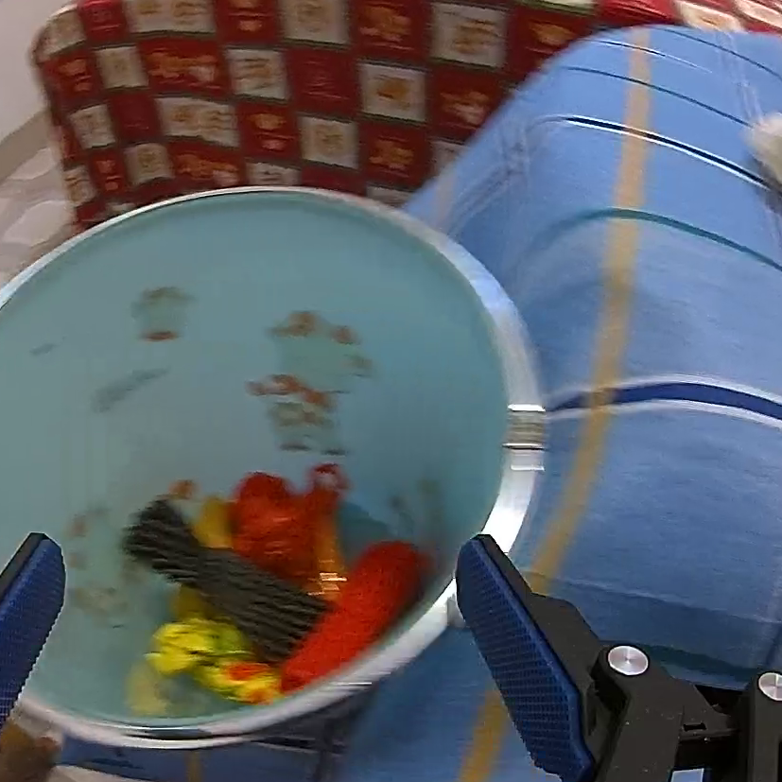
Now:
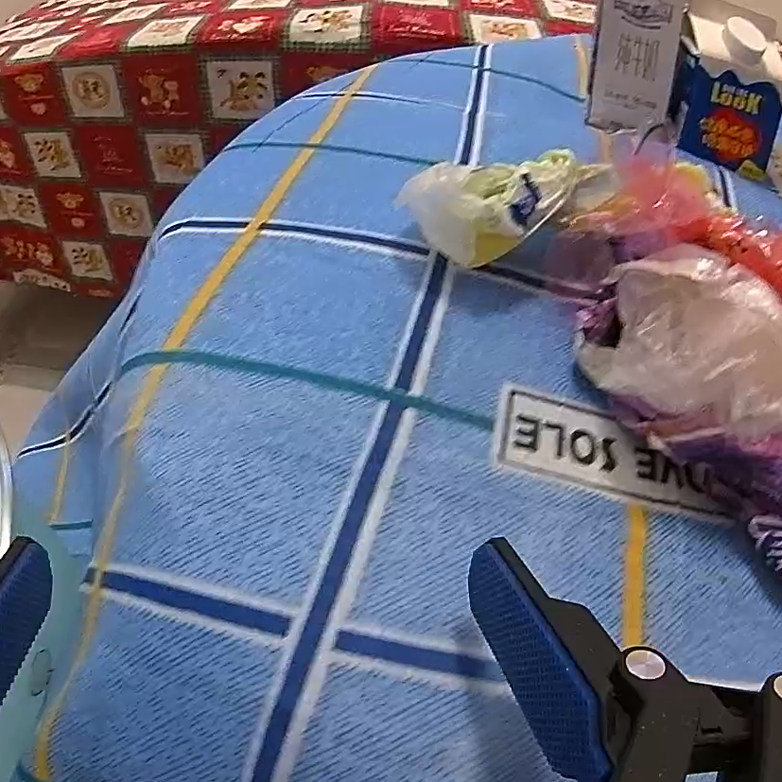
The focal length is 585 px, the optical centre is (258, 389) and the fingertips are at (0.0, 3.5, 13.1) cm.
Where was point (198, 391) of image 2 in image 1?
[667, 242]
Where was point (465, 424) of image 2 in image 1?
out of view
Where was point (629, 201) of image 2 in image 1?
out of view
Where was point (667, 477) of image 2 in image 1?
out of view
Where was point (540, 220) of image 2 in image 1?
out of view
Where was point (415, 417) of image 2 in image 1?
out of view
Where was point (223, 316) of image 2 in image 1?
[655, 191]
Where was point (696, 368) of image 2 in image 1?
out of view
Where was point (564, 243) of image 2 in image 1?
out of view
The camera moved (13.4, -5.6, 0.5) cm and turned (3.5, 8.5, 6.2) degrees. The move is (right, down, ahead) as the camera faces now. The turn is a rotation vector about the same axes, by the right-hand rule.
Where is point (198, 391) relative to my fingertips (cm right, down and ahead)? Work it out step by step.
Same point in image 1: (667, 242)
Lens distortion: too large to triangulate
Depth by eye ≈ 18.4 cm
Right of the camera = (x - centre x) · depth / focal length = (198 - 258) · 18.4 / 585 = -1.9 cm
Down from the camera = (y - centre y) · depth / focal length = (391 - 389) · 18.4 / 585 = 0.1 cm
Offset = (right, down, depth) - fingertips = (-1.9, 0.1, 18.4) - (0.0, 3.5, 13.1) = (-1.9, -3.4, 5.3) cm
Between the fingers? no
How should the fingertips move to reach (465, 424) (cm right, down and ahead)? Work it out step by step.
Same point in image 1: out of view, so can't triangulate
Depth by eye ≈ 16.8 cm
Right of the camera ≈ 6.2 cm
Down from the camera ≈ 1.1 cm
Offset = (right, down, depth) - fingertips = (6.2, 1.1, 16.8) - (0.0, 3.5, 13.1) = (6.2, -2.4, 3.7) cm
Between the fingers? no
